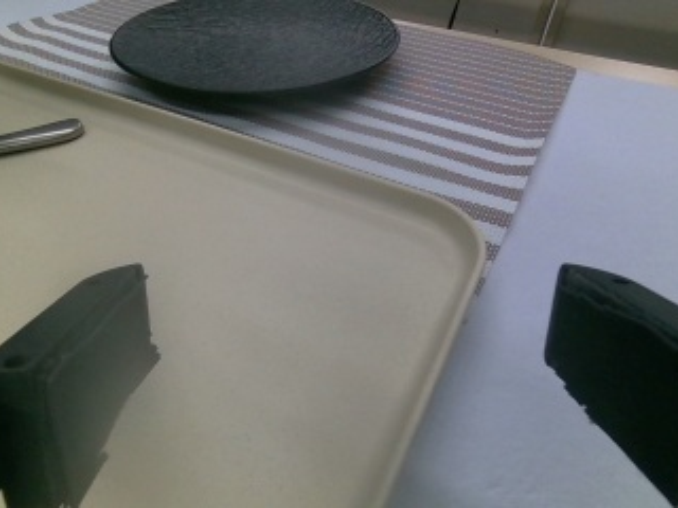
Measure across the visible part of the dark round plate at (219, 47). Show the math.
Real size ≈ 19.7 cm
Edge pixels: (111, 46), (395, 46)
Size in the image = 395 − 111 = 284 px
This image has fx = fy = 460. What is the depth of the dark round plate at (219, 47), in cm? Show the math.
Depth = focal length × real size ÷ size in the image = 460 × 19.7 ÷ 284 = 31.9 cm
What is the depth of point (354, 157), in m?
0.249
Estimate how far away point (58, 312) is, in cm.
7.3
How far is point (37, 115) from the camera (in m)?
0.282
